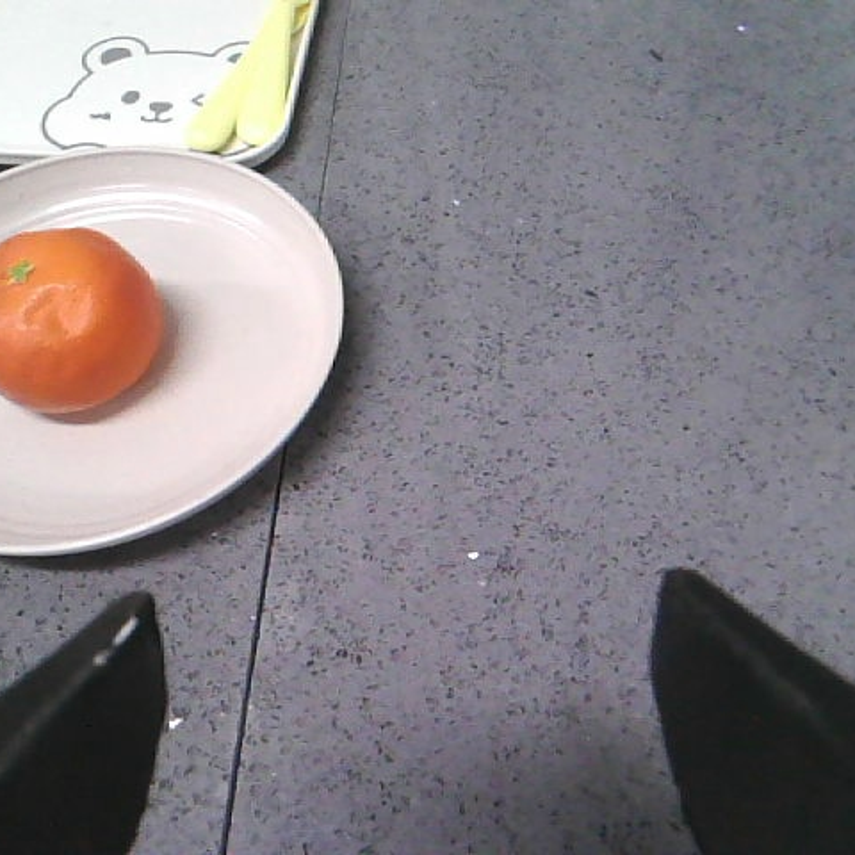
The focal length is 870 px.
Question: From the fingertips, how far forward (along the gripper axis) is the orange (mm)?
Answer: Approx. 197 mm

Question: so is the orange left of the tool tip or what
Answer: Yes

